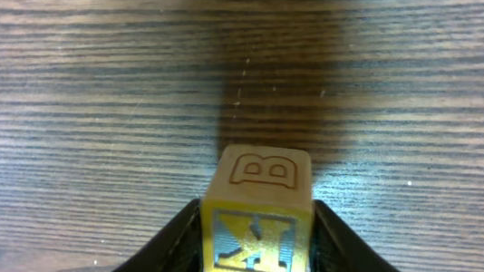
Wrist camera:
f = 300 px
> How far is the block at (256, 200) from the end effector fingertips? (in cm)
2 cm
